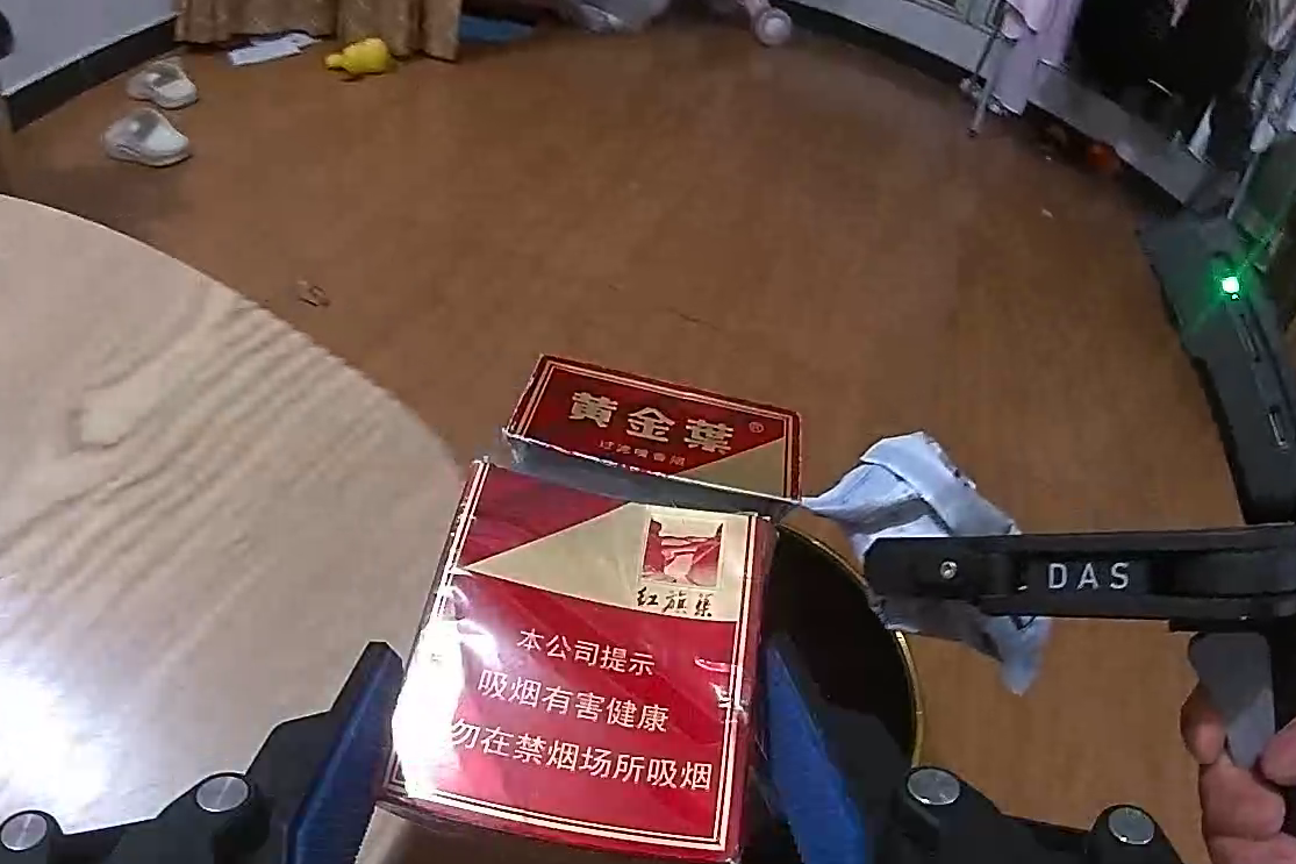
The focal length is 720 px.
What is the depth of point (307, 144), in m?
1.208
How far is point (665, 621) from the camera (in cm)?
11.2
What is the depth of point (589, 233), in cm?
110.5
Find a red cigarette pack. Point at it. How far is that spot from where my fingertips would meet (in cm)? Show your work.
Where the fingertips would meet: at (570, 659), depth ≈ 13.1 cm
Red cigarette pack: at (577, 692), depth ≈ 10.5 cm
Forward = object depth − fingertip depth = 10.5 − 13.1 = -2.6 cm
Right of the fingertips ≈ 0.1 cm
Down from the fingertips ≈ -0.2 cm
Total distance = √(forward² + right² + down²) = √((-2.6)² + 0.1² + (-0.2)²) = 2.6 cm
